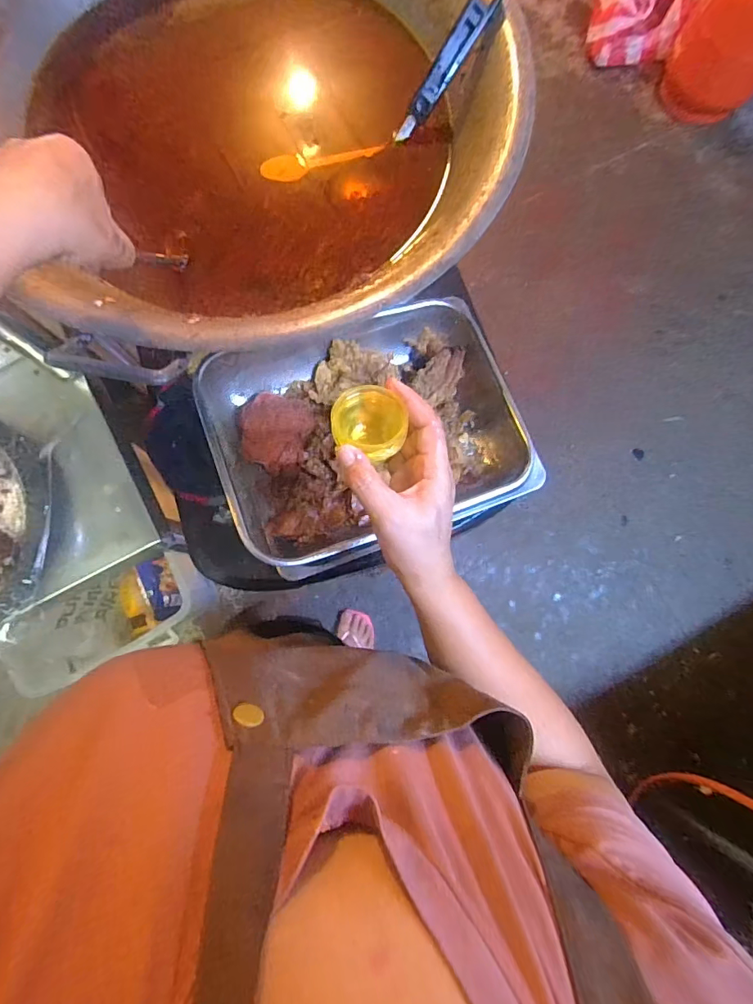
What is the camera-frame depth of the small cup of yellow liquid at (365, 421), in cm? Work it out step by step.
Opposite edges: (375, 385), (375, 465)
True size across the view ≈ 5.9 cm
Size in the image = 465 − 385 = 80 px
Focal length ≈ 480 px
Depth = focal length × true size / size in the image = 480 × 5.9 / 80 = 35.4 cm
